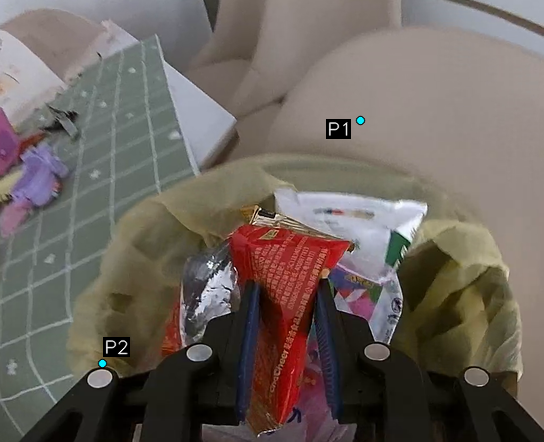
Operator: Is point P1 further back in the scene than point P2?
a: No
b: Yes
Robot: b: Yes
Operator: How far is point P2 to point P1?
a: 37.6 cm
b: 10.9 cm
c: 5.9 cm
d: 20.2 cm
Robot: d: 20.2 cm
